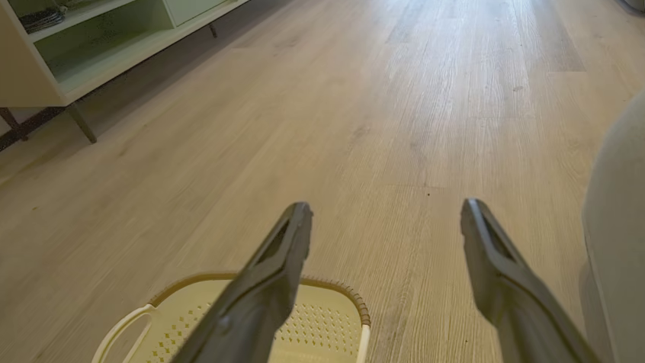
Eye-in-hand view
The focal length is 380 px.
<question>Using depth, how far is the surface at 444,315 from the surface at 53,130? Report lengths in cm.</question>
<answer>152.2 cm</answer>
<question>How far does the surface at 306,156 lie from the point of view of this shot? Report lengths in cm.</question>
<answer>102.9 cm</answer>
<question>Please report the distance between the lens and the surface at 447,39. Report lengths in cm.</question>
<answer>152.5 cm</answer>
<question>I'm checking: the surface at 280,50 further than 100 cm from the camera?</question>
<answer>Yep</answer>
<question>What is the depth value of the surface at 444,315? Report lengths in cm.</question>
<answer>59.7 cm</answer>
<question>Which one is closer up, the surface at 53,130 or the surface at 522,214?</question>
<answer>The surface at 522,214</answer>
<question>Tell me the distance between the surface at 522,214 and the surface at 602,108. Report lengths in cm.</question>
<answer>49.9 cm</answer>
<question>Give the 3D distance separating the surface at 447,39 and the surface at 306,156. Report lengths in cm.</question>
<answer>92.9 cm</answer>
